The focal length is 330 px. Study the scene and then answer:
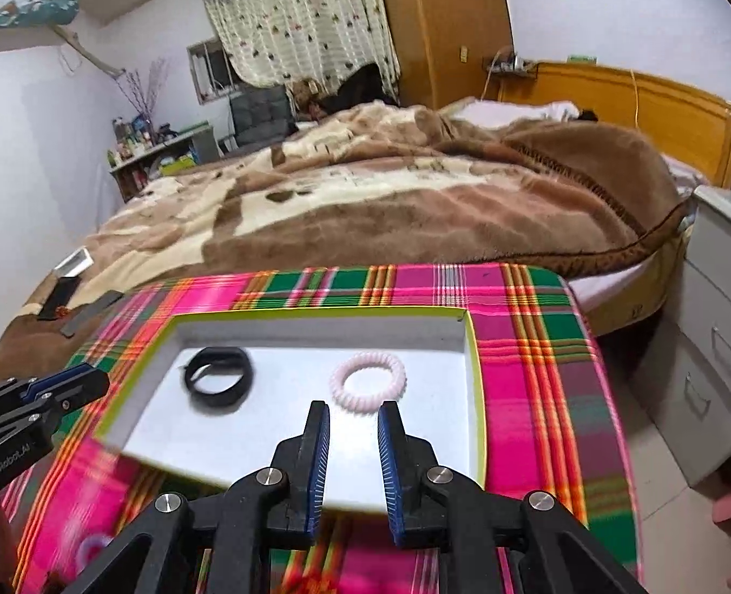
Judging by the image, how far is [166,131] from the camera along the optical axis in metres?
1.985

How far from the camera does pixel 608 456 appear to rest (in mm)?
158

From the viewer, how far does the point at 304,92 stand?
2056mm

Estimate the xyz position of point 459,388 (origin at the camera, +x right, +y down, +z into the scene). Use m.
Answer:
(0.068, 0.065, 0.226)

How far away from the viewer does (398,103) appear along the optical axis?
2254 millimetres

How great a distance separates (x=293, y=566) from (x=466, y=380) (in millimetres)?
171

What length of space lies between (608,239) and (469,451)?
0.547 metres

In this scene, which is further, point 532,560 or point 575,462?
point 575,462

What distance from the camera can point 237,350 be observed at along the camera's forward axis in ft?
0.863

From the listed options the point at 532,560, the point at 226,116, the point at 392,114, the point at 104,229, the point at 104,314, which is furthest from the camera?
the point at 226,116

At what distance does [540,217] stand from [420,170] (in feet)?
1.312

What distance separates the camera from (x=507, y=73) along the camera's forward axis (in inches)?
55.09

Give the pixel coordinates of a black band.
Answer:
[218,380]

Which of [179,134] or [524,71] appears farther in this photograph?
[179,134]

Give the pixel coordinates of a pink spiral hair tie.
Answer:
(369, 381)

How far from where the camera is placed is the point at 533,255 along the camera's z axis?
483mm

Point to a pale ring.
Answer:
[93,549]

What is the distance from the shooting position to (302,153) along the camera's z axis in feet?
3.727

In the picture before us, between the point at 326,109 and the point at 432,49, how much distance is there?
878 mm

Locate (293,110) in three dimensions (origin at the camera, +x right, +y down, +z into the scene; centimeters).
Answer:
(-51.3, -140.5, 216.1)
